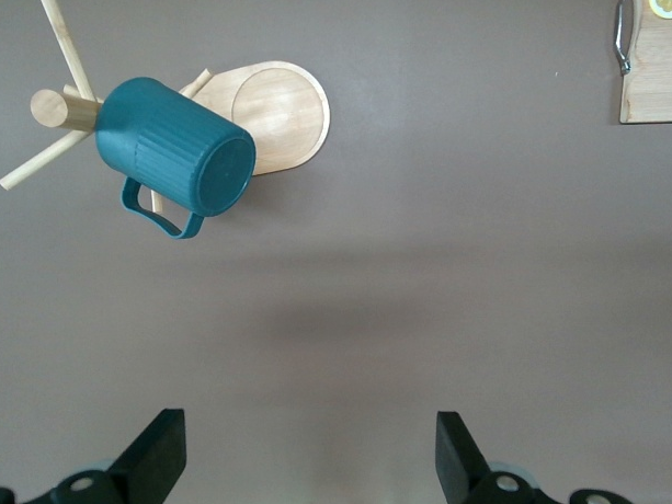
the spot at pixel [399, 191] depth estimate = 57.6 centimeters
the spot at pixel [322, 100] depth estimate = 53.6 centimeters
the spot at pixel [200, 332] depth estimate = 61.8 centimeters
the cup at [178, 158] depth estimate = 31.1 centimeters
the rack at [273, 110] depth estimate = 53.6 centimeters
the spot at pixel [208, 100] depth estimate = 53.5 centimeters
